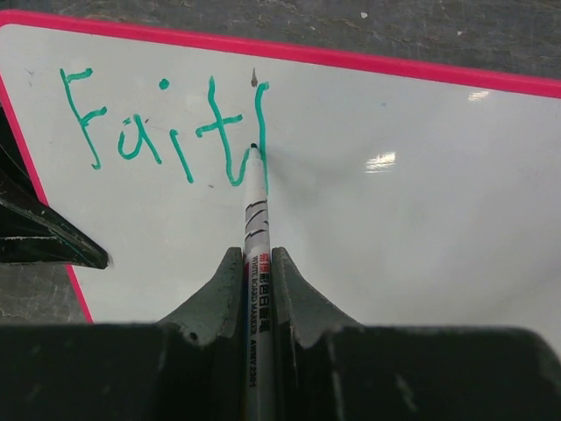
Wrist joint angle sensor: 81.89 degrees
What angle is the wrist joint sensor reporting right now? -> 81.89 degrees
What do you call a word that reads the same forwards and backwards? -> It is called a palindrome.
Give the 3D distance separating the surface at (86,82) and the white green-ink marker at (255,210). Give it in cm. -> 10.7 centimetres
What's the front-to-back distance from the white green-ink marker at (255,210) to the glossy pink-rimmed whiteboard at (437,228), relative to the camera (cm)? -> 3.7 centimetres
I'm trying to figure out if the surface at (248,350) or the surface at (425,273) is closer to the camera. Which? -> the surface at (248,350)
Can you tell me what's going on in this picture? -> A dark gripper is holding a marker against a pink-edged whiteboard that has green handwriting on it.
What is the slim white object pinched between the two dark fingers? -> It is a whiteboard marker.
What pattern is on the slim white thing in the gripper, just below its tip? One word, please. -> Stripes
